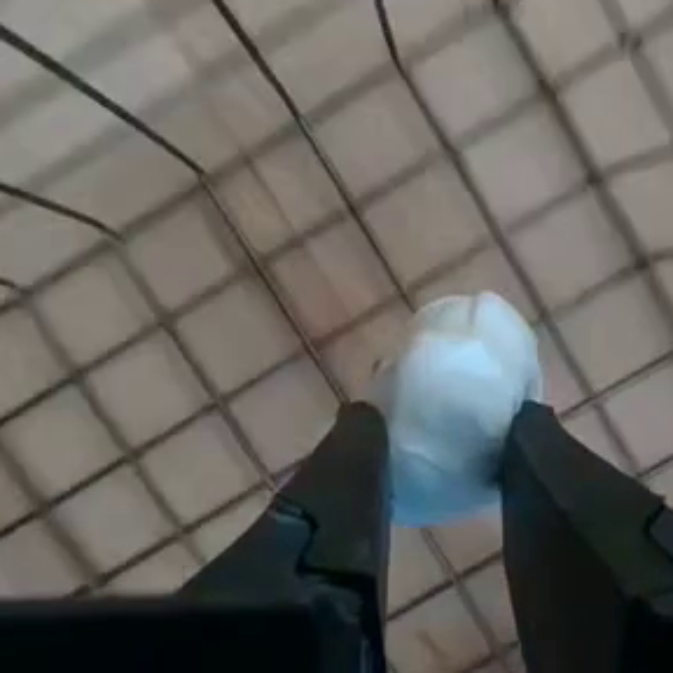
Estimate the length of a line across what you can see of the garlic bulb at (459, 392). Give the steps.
Real span ≈ 3.1 cm
Opposite edges: (446, 298), (476, 513)
Apparent span = √((476 - 446)² + (513 - 298)²) = 217 px
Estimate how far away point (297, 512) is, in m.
0.072
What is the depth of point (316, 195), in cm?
19.3
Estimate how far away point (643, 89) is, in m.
0.187
